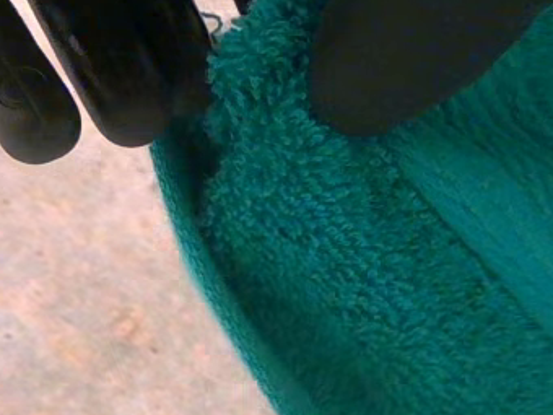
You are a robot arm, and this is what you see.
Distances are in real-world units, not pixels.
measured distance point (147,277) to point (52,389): 13.6 centimeters
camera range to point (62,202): 61.8 centimeters
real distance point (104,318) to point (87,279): 4.1 centimeters
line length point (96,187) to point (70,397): 20.0 centimeters
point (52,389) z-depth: 59.7 centimeters
